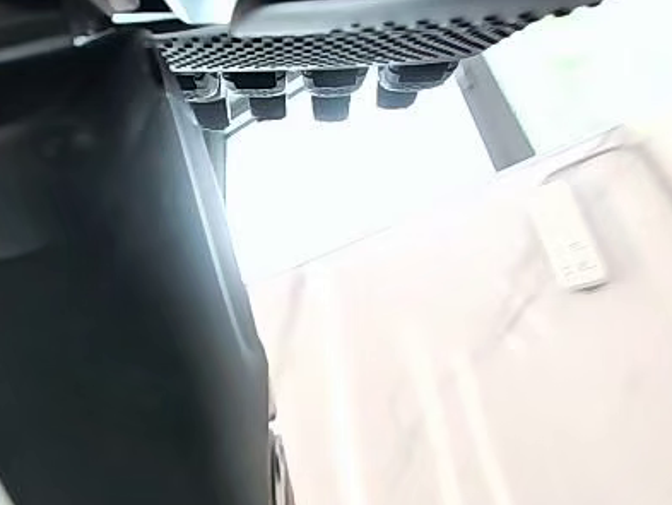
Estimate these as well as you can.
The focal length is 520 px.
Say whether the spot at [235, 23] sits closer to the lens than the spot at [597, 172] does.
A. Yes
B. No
A.
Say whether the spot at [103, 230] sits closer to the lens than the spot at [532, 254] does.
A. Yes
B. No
A.
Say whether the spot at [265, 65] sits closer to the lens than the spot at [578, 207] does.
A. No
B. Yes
B.
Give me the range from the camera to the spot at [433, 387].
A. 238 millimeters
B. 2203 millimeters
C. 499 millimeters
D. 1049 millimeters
D.
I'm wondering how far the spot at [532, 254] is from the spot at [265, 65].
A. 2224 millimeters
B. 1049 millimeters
B.
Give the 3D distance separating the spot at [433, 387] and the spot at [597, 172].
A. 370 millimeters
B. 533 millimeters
B.
